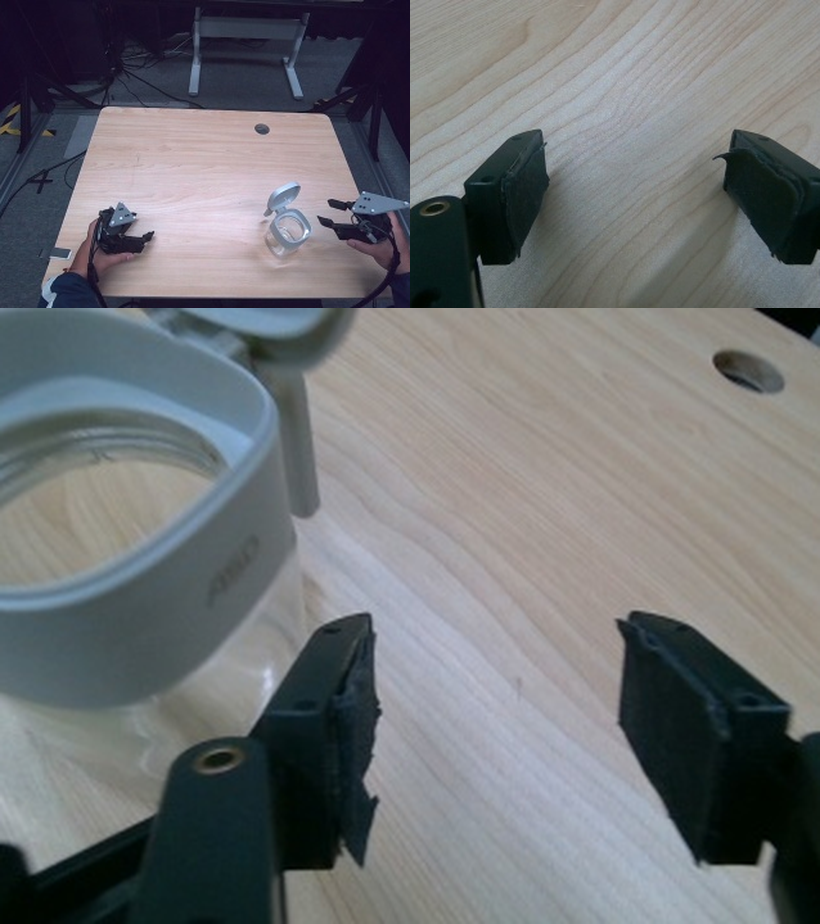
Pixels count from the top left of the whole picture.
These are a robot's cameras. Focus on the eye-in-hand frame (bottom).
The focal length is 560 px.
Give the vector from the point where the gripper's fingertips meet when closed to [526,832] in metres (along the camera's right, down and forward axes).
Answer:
(0.020, 0.063, 0.065)

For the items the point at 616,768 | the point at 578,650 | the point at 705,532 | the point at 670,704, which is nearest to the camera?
the point at 670,704

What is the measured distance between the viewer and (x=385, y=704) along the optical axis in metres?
0.20

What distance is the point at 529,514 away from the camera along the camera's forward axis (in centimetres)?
25.6

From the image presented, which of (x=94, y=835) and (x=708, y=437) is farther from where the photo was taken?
(x=708, y=437)

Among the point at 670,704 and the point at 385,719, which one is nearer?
the point at 670,704

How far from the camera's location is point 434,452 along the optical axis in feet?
0.90

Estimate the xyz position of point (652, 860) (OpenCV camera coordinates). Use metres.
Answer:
(0.078, 0.079, 0.174)

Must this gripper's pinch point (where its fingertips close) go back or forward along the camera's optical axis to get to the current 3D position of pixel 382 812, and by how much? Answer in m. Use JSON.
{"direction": "forward", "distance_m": 0.065}

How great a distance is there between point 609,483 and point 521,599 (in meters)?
0.09

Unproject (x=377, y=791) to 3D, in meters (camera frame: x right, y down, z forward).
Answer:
(-0.010, 0.056, 0.180)

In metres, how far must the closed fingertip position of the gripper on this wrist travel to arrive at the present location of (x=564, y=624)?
0.12

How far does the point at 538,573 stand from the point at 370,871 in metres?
0.14

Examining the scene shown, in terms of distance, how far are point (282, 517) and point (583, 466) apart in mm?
194

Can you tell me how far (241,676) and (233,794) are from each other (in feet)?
0.46

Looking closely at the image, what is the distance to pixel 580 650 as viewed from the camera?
0.710 ft

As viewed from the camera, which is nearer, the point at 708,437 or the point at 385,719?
the point at 385,719

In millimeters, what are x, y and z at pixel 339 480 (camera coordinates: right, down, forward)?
(-31, -61, 256)

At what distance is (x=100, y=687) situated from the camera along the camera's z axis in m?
0.11

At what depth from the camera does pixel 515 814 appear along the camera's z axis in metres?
0.18

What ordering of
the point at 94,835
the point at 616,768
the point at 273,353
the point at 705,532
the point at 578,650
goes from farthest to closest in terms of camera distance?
the point at 705,532
the point at 578,650
the point at 616,768
the point at 94,835
the point at 273,353

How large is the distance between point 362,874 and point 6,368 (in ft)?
0.52

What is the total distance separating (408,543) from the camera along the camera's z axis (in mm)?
240

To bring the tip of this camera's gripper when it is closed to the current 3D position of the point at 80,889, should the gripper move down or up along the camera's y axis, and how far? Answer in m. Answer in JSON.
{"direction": "down", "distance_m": 0.023}

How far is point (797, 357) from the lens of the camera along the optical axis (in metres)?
0.37

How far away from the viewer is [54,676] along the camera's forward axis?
10.5 centimetres

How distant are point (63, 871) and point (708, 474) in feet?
1.04
